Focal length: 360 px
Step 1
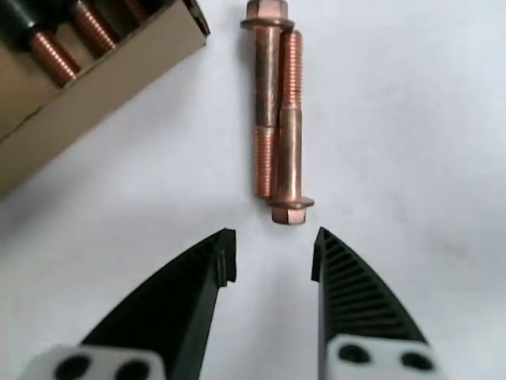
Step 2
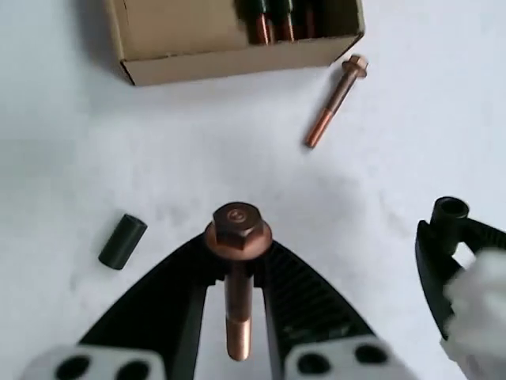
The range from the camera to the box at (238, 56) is 22.1 centimeters.
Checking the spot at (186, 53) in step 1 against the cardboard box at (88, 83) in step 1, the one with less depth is the cardboard box at (88, 83) in step 1.
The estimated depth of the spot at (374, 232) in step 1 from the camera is 15.9 centimeters.
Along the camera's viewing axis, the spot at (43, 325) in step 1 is 16.6 centimeters out.
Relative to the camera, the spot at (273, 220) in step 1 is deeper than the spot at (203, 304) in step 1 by 4.7 centimeters.
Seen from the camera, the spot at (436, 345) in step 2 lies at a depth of 28.6 centimeters.
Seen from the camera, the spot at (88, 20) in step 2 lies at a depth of 24.8 centimeters.
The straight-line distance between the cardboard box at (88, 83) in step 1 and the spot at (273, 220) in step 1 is 8.3 centimeters.
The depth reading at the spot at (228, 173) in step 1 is 15.5 centimeters.
